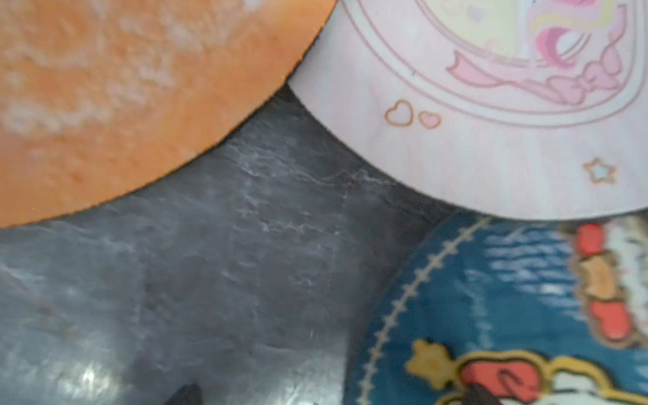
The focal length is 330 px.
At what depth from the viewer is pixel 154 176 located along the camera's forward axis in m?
0.083

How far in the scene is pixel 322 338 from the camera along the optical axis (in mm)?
107

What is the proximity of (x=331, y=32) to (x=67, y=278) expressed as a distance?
0.315 feet

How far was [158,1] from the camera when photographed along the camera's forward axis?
3.28 inches

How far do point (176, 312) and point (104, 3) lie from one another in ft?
0.247

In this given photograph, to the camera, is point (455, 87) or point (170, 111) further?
point (455, 87)

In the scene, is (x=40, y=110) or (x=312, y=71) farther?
(x=312, y=71)

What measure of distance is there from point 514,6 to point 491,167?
2.25 inches

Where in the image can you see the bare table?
(150,282)

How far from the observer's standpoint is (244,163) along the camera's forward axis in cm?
9.7

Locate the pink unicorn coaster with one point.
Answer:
[513, 51]

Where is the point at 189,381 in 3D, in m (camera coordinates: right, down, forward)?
(-0.039, 0.049, 0.095)

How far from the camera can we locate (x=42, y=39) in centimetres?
7.8

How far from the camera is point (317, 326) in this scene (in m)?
0.106

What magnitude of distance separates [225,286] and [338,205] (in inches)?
1.62

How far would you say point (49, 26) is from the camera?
0.078 m

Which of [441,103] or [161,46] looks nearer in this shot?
[161,46]

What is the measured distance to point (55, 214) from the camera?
0.078m

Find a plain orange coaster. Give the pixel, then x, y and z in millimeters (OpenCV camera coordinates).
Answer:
[48,51], at (-64, -33, 78)

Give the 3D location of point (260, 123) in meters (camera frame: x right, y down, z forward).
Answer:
(-0.018, -0.021, 0.098)
